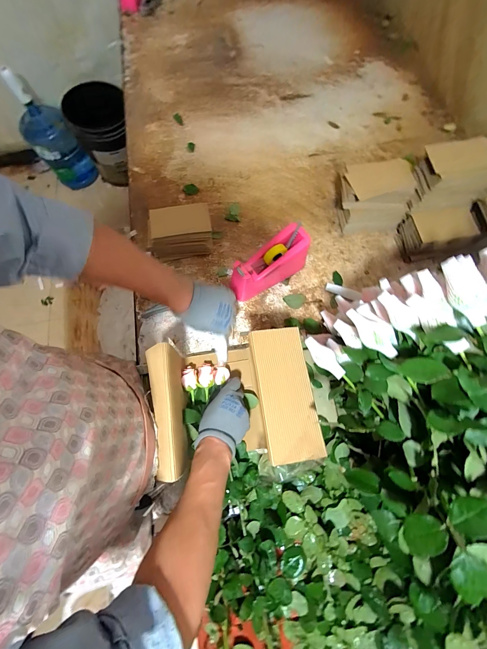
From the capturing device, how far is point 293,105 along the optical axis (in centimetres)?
80.0

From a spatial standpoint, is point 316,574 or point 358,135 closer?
point 316,574

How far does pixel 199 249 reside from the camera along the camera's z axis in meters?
0.644

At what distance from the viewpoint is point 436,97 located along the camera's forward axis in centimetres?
79.7

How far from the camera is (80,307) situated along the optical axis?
3.828ft

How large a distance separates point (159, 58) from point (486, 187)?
998 mm

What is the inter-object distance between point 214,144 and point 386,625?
1152 mm

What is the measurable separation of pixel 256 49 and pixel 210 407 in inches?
44.40

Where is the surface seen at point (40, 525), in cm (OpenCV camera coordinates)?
(-14.7, 14.5, 18.6)

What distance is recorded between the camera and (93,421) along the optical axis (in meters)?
0.274

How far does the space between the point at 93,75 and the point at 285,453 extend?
1.864m

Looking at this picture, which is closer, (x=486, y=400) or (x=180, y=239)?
(x=486, y=400)

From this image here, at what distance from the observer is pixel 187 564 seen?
0.287 meters

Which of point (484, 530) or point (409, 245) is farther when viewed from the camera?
point (409, 245)

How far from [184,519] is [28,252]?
37.3cm

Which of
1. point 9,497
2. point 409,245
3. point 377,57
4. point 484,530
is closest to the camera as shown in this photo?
point 9,497

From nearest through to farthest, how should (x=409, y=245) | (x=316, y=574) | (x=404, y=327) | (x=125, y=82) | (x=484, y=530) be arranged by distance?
(x=484, y=530)
(x=404, y=327)
(x=316, y=574)
(x=409, y=245)
(x=125, y=82)

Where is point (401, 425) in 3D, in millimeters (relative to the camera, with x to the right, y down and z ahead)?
(214, 136, 349)

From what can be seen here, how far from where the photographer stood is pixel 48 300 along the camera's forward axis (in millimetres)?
1431

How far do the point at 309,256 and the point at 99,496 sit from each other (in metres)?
0.625

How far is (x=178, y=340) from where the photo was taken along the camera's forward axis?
0.605 m

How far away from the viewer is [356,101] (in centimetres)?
83.5

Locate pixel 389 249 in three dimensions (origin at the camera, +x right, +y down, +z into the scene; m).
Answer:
(0.378, -0.194, 0.666)
